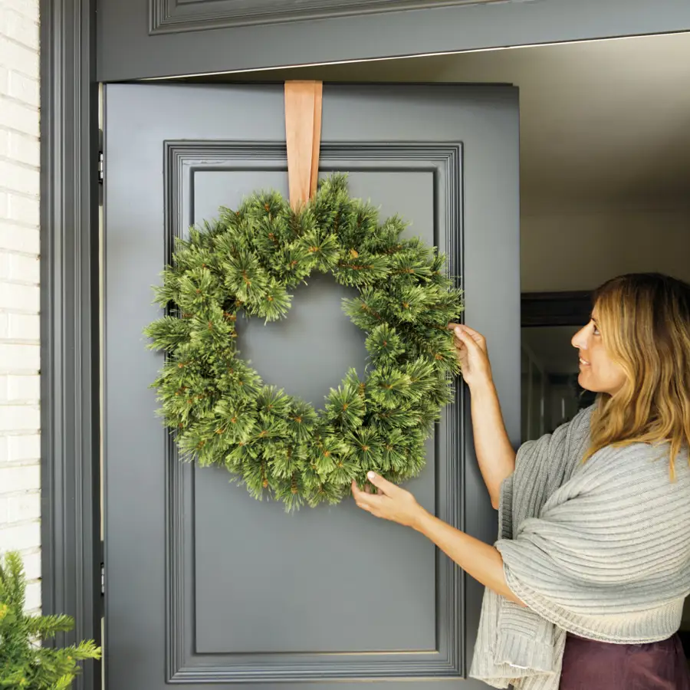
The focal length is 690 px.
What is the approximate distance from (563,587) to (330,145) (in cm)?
105

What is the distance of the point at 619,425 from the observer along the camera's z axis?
4.47ft

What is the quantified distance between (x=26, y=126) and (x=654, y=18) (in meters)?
1.32

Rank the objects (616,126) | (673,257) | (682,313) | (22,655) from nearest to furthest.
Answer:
(22,655) < (682,313) < (616,126) < (673,257)

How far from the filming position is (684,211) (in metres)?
4.34

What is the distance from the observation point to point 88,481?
5.14 feet

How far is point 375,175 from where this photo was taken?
62.7 inches

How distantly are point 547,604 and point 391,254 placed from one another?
764 mm

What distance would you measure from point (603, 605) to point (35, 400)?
124cm

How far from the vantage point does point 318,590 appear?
62.2 inches

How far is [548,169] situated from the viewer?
3.60 meters

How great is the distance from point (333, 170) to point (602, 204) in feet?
10.5

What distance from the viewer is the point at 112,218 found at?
159 cm

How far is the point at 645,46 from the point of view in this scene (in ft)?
7.31

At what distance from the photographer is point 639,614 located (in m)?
1.32

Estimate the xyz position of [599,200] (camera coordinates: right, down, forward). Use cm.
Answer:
(157, -89, 424)

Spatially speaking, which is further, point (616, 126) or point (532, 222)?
point (532, 222)

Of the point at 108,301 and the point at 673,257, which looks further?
the point at 673,257

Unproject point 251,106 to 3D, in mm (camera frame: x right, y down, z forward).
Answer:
(-216, -550, 1587)

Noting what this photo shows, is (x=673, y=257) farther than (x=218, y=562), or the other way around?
(x=673, y=257)

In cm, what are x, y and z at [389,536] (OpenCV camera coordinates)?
(10, 44, 158)

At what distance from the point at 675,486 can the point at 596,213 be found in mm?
3469

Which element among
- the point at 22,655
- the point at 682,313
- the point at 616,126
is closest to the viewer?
the point at 22,655
